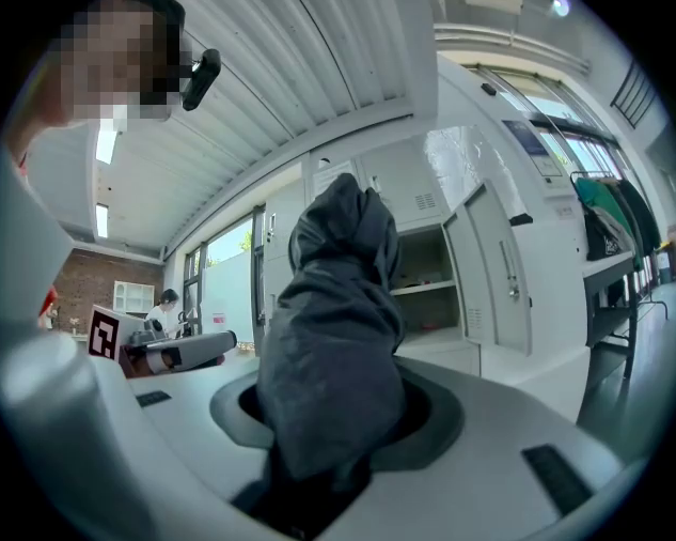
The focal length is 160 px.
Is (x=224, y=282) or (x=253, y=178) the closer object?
(x=253, y=178)

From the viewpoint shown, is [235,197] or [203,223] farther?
[203,223]

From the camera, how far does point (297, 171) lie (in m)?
1.61

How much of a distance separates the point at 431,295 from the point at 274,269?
87.9 cm

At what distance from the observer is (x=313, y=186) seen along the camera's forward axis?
0.78 metres

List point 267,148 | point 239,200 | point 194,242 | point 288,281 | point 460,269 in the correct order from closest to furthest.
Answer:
point 460,269 → point 288,281 → point 267,148 → point 239,200 → point 194,242

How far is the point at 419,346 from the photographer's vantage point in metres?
0.50

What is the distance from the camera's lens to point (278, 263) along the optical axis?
2.572ft

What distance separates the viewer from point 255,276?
1858mm

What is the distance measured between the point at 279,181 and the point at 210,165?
97.3cm

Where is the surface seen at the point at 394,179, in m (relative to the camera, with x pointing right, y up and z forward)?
(0.243, 0.394, 0.618)

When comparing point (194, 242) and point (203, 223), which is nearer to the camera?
point (203, 223)

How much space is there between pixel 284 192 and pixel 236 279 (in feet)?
5.55

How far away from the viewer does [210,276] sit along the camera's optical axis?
2327 millimetres

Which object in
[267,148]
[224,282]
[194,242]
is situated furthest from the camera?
[194,242]

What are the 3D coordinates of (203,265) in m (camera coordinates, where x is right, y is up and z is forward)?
(-2.510, 0.093, 2.491)

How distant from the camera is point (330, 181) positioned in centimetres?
74.4

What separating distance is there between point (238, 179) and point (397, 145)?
2.04m

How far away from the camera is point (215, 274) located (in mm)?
2276

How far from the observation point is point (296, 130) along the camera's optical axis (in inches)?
54.48

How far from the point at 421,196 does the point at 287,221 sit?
2.109ft

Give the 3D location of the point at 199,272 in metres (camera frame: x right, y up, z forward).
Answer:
(-2.576, -0.027, 2.444)

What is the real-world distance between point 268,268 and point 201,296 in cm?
264.4
